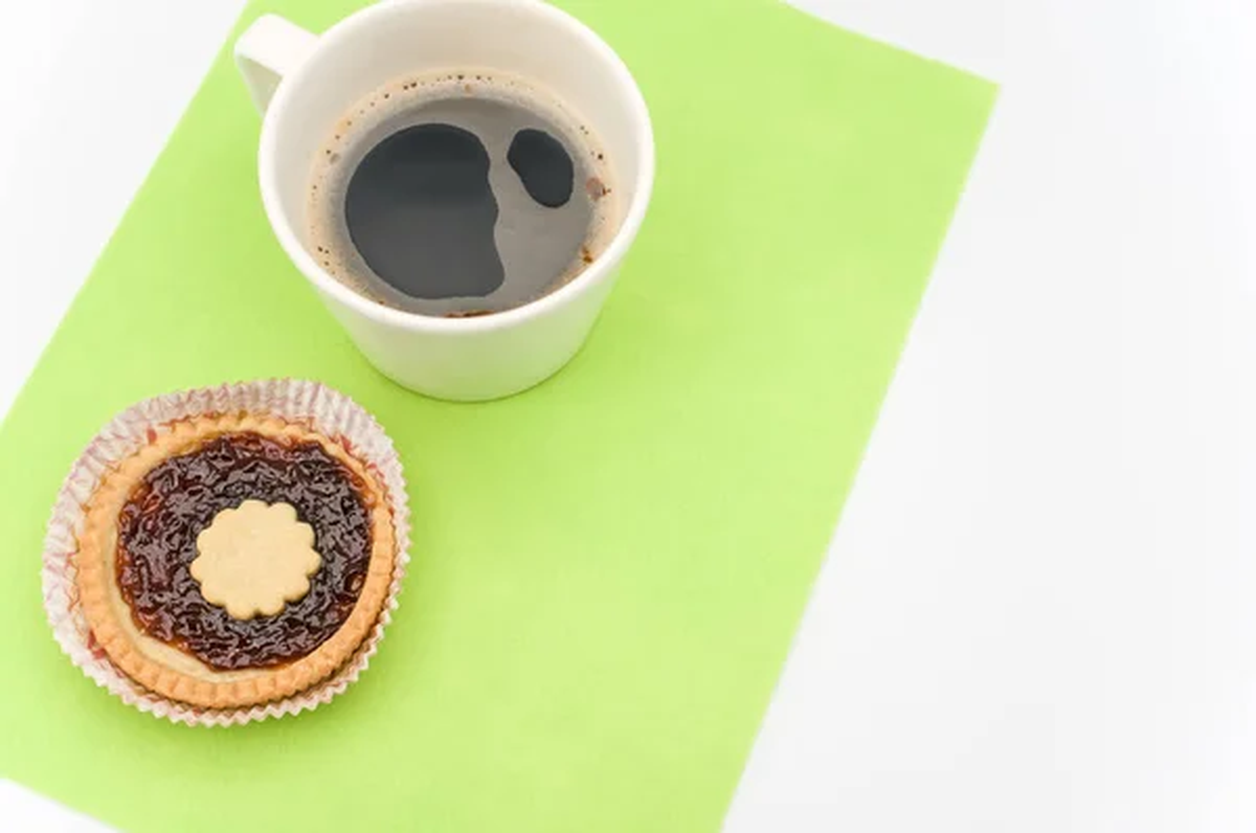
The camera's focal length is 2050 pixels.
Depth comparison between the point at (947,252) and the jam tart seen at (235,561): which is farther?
the point at (947,252)

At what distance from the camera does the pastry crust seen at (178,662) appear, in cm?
43 cm

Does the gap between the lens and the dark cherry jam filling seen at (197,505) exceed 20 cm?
yep

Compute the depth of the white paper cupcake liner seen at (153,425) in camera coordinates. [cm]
44 cm

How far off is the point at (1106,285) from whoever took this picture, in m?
0.50 m

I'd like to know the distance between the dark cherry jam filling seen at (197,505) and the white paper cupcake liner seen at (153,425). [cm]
2 cm

